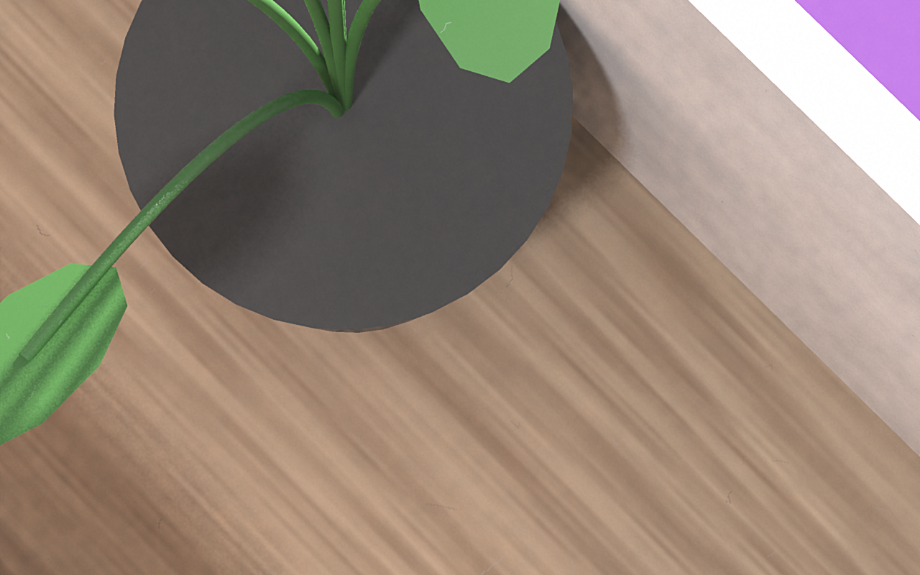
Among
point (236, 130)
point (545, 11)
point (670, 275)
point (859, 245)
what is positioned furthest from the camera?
point (670, 275)

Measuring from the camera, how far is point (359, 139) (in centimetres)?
103.8

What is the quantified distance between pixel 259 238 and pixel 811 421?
0.216 metres

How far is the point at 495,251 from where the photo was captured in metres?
1.033

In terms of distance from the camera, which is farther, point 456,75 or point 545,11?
point 456,75

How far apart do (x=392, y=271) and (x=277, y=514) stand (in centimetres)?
14.0

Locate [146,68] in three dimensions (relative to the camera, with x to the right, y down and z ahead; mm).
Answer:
(-92, -65, 1042)

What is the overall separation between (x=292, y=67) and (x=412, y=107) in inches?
1.47

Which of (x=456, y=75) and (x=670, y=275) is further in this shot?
(x=670, y=275)

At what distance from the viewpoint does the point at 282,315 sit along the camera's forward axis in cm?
102.9

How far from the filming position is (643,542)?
1140 millimetres

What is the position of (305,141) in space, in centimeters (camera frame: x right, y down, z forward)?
(-4.5, -4.3, 103.8)

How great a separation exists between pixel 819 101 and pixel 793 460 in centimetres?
23.5

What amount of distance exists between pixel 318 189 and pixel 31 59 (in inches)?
6.78

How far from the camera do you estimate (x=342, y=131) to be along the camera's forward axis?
3.408 ft

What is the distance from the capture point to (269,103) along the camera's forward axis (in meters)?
0.947

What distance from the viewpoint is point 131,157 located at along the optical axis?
1.037 m

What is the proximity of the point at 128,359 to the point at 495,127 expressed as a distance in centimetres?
17.6

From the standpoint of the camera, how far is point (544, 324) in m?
1.153

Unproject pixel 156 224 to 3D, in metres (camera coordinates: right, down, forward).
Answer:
(-0.089, -0.018, 1.033)

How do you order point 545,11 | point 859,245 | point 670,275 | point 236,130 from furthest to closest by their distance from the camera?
point 670,275, point 859,245, point 236,130, point 545,11

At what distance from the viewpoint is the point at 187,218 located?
1034mm
